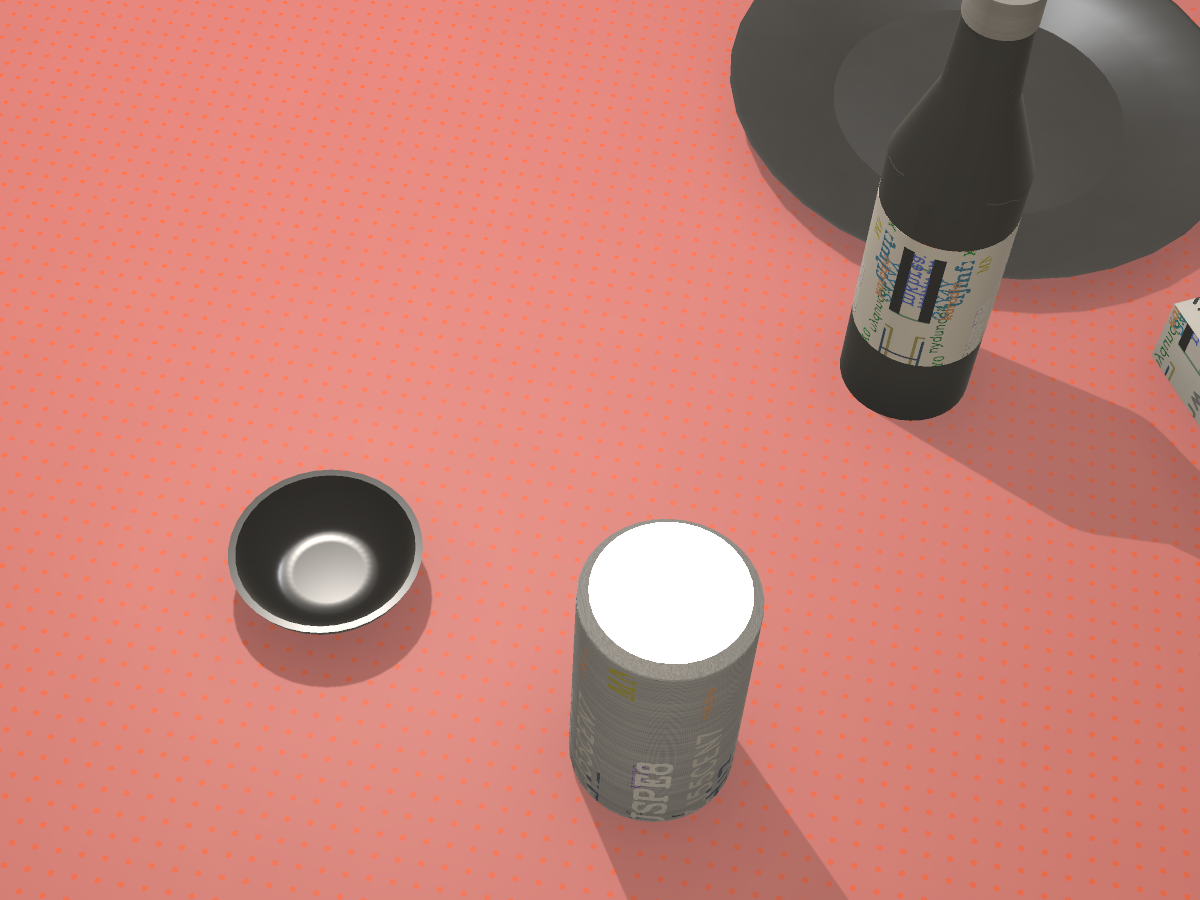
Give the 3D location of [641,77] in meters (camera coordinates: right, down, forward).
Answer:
(0.022, -0.195, 0.978)

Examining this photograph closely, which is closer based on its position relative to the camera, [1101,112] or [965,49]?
[965,49]

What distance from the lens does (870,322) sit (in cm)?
81.6

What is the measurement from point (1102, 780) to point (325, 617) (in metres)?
0.323

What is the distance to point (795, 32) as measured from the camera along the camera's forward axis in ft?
3.228

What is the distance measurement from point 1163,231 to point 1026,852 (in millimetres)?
332

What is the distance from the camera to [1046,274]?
2.893ft

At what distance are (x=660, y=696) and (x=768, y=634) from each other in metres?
0.147

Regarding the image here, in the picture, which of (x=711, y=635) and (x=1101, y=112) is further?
(x=1101, y=112)

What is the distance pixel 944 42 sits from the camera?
99.6 cm

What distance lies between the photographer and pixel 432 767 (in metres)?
0.742

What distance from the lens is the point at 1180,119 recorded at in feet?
3.139

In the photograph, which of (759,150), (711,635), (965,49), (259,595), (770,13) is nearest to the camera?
(711,635)

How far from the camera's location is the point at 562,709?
0.759 meters

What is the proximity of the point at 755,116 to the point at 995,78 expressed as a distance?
24.9 centimetres

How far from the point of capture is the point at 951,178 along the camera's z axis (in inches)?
28.86

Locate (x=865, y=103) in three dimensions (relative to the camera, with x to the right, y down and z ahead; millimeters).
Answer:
(138, -180, 966)
